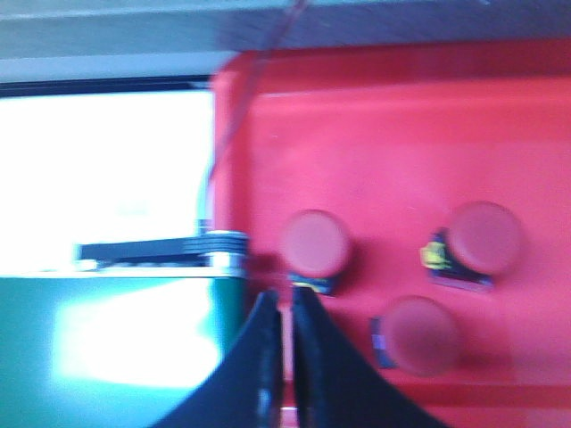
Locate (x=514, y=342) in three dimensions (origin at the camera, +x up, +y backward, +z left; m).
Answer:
(-0.088, -0.279, -0.146)

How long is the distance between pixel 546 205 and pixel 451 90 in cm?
10.8

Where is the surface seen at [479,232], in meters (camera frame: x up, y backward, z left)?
(-0.015, -0.229, -0.102)

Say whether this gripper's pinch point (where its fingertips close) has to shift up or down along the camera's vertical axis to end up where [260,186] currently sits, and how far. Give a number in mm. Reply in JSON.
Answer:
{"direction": "up", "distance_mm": 45}

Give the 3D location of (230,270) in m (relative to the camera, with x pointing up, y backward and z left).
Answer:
(-0.037, -0.244, 0.029)

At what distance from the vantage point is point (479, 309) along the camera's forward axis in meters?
0.29

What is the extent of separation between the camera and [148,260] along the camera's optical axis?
0.26m

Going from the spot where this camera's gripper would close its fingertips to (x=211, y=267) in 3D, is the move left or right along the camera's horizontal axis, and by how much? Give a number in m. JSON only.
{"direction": "left", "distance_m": 0.042}

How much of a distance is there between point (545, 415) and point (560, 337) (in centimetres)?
5.6

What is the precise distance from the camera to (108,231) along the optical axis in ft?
1.10

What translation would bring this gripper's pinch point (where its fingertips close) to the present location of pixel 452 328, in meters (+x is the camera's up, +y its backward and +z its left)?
(-0.029, -0.099, -0.080)

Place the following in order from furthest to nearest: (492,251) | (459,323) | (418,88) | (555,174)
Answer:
1. (418,88)
2. (555,174)
3. (459,323)
4. (492,251)

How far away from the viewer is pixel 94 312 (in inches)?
9.51

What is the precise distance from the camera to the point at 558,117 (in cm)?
32.5

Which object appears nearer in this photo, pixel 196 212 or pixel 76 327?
pixel 76 327

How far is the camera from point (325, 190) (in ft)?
1.07

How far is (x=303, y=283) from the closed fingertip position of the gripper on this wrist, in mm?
156

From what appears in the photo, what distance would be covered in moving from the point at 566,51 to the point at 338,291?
22.9cm

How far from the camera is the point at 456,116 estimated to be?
33.4 cm

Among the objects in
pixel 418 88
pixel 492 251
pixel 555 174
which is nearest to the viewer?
pixel 492 251

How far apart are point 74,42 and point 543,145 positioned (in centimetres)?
33.7

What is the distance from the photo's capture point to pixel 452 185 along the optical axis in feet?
1.04

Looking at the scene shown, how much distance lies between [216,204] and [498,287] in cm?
19.5

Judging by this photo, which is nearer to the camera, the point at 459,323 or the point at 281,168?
the point at 459,323

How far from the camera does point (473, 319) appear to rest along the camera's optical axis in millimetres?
286

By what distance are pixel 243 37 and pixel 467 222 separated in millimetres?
182

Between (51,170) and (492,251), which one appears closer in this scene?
(492,251)
